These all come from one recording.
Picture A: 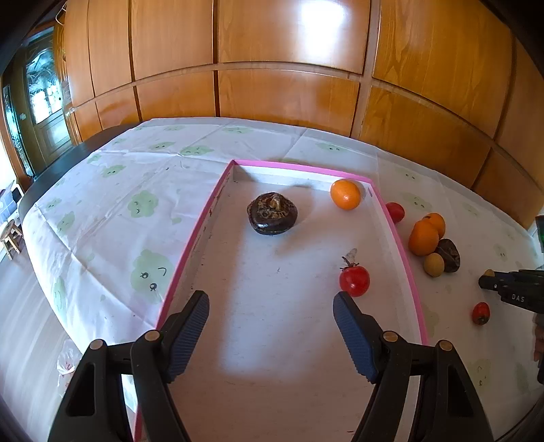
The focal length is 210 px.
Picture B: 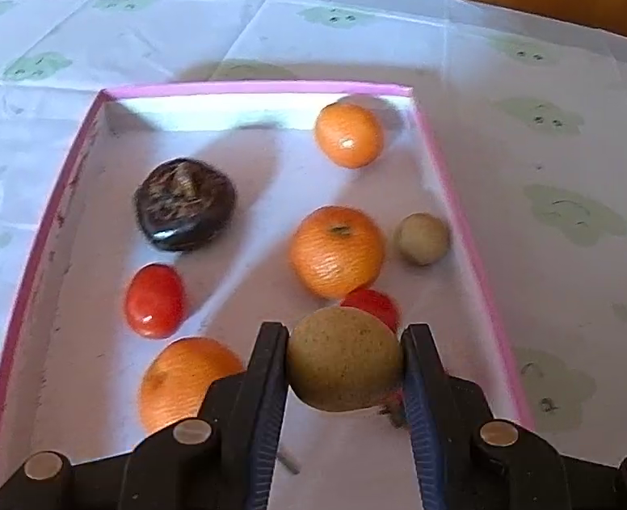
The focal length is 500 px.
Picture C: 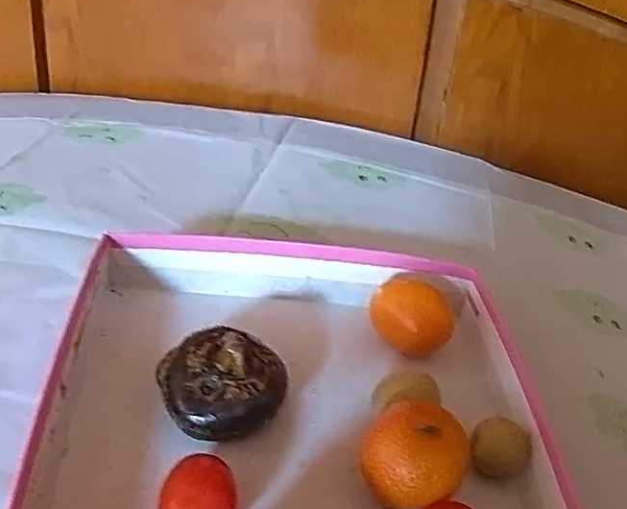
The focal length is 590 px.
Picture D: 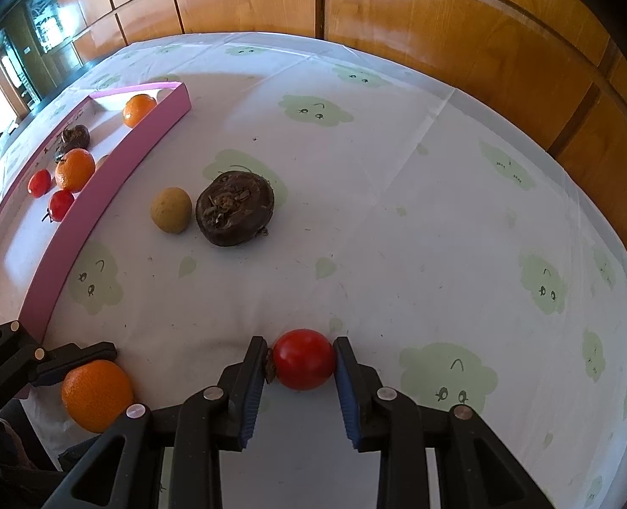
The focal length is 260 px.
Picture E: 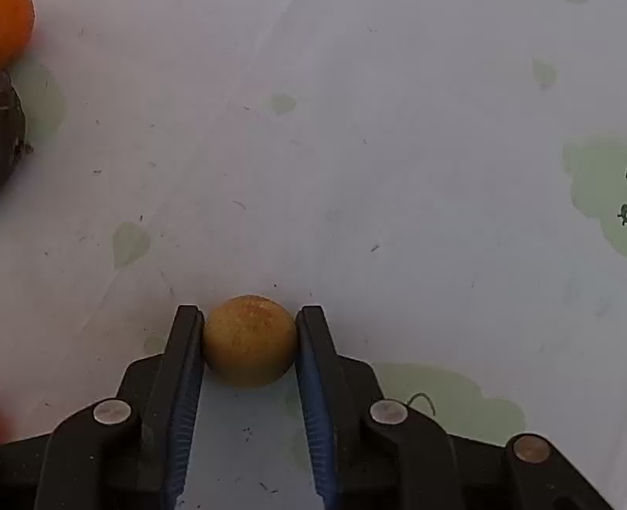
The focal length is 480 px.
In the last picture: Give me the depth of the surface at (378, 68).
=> 151 millimetres
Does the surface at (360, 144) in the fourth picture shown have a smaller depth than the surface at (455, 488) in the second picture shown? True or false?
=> false
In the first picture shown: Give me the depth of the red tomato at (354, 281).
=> 151 millimetres
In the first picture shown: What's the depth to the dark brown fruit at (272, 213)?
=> 191 millimetres
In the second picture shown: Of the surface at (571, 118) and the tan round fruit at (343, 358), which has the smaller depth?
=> the tan round fruit at (343, 358)
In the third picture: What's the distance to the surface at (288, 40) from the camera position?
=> 505 millimetres
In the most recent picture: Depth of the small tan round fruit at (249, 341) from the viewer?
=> 109 millimetres
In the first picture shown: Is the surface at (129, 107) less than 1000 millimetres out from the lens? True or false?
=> true
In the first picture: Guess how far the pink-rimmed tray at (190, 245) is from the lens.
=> 159 millimetres
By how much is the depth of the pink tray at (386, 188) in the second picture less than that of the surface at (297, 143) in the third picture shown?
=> 205 millimetres
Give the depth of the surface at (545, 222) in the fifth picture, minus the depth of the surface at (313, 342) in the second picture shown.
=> 34 millimetres
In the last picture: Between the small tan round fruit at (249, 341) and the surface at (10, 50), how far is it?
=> 123 millimetres
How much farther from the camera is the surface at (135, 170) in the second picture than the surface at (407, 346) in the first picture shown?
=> 197 millimetres
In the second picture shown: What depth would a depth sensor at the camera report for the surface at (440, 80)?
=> 335 millimetres
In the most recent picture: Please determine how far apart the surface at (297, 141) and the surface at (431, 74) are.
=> 55 millimetres
